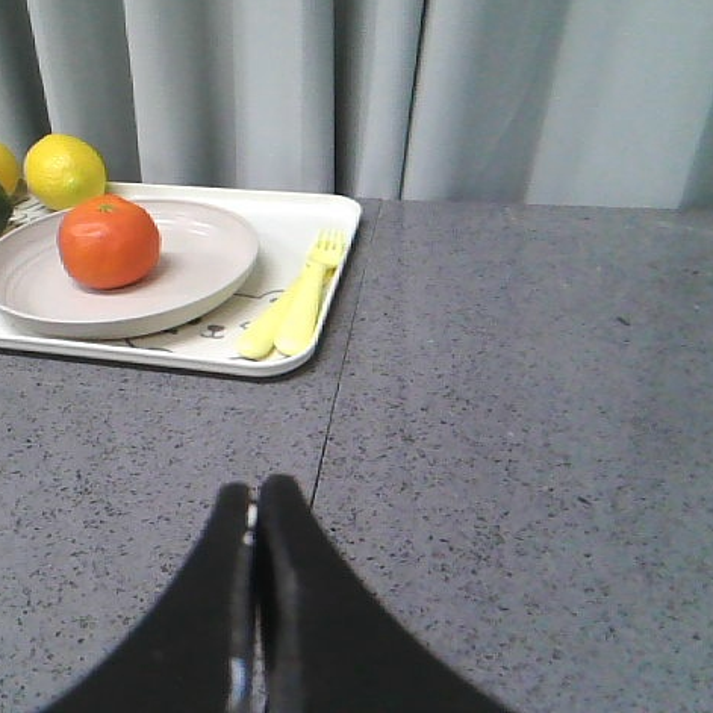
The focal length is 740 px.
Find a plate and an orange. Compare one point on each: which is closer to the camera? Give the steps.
Plate: at (208, 255), depth: about 57.7 cm
Orange: at (108, 239), depth: about 50.3 cm
Depths: 50.3 < 57.7
Answer: orange
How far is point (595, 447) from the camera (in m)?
0.378
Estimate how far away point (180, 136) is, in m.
0.697
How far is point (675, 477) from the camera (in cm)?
35.7
